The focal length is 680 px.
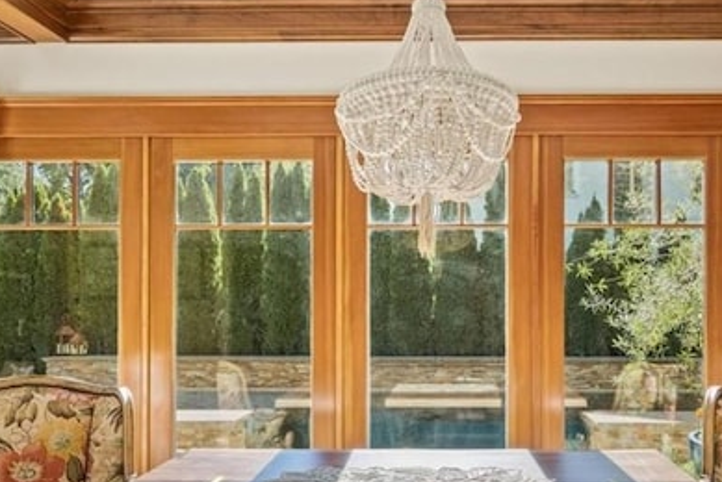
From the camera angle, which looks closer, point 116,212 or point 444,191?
point 444,191

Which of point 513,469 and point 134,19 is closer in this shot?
point 513,469

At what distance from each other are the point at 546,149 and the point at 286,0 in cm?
139

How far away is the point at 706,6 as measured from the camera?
10.2 ft

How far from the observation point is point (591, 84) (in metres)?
3.23

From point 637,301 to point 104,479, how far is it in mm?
2436

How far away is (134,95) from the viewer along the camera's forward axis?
348 cm

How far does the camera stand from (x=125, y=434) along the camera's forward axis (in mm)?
2659

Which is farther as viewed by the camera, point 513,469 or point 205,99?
point 205,99

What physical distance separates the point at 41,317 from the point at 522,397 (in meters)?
2.39

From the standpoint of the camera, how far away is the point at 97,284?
3509mm

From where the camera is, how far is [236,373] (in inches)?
134

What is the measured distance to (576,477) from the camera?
215 cm

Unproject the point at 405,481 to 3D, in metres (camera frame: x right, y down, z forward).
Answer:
(0.14, 0.78, 2.16)

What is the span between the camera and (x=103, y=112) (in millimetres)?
3487

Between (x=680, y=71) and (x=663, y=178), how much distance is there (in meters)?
0.51

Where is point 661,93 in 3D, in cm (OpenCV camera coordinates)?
(143, -70, 317)

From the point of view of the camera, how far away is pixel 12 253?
357cm

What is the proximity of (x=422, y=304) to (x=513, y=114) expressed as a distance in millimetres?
1416

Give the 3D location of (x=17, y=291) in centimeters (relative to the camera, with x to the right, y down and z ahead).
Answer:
(-167, 26, 355)

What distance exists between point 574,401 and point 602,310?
1.52 feet
